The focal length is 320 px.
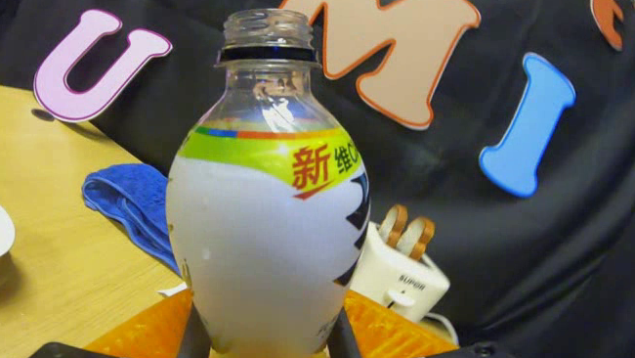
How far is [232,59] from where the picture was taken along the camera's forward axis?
0.079 meters

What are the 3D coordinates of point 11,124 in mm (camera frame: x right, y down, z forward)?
(-566, -97, 360)

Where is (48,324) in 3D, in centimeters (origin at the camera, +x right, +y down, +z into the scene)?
(-20.9, 14.7, 15.5)

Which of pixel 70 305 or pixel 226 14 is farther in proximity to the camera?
pixel 226 14

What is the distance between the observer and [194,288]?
3.44 inches

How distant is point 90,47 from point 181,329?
2.349 feet

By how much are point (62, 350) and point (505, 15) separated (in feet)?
2.332

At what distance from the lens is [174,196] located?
76mm

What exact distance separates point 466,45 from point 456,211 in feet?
1.086

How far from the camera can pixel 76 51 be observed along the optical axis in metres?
0.479

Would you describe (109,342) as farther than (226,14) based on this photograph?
No

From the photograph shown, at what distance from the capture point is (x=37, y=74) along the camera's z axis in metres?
0.446

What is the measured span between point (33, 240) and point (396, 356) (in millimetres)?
354

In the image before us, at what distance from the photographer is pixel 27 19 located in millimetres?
397

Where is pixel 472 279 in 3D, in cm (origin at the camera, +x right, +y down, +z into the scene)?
(30.7, 22.5, 52.9)

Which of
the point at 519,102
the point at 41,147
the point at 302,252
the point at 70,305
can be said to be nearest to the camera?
the point at 302,252

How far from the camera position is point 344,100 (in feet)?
1.617

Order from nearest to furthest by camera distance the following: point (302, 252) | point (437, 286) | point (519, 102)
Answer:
point (302, 252), point (437, 286), point (519, 102)

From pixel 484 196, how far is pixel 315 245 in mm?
541

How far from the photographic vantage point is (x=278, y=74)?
0.082 m

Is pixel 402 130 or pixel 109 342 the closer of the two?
pixel 109 342

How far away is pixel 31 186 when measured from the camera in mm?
294

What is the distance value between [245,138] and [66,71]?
0.707m
